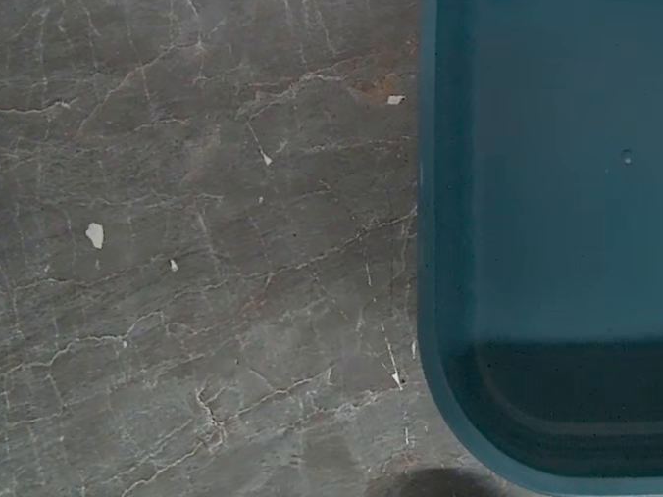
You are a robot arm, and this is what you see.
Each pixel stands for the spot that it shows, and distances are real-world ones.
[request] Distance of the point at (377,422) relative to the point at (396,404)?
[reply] around 0.9 cm
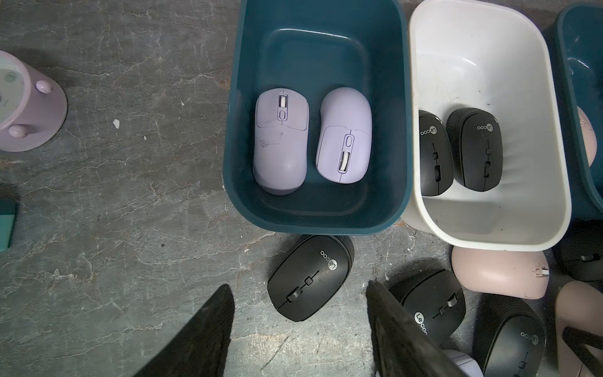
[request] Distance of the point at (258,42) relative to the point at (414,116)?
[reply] around 18.9 cm
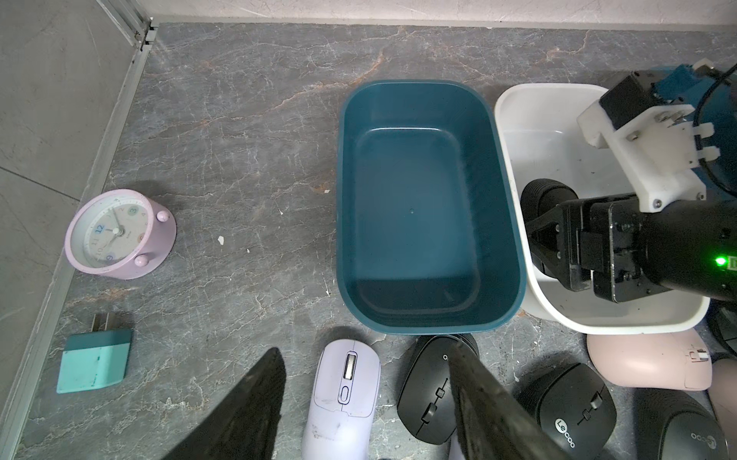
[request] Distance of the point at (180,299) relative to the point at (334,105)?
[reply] around 28.4 cm
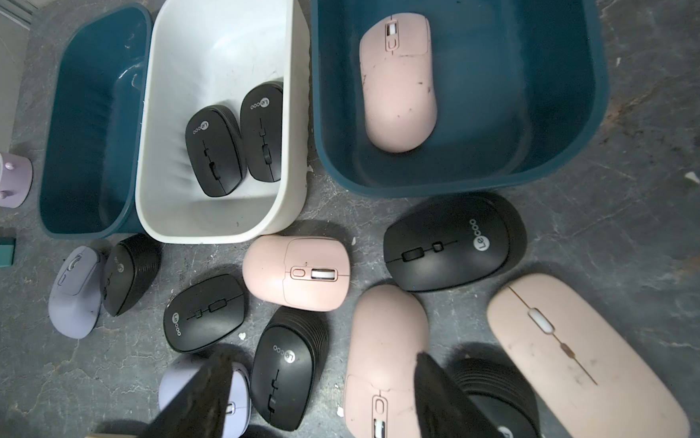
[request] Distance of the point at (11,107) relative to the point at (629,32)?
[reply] around 88.3 cm
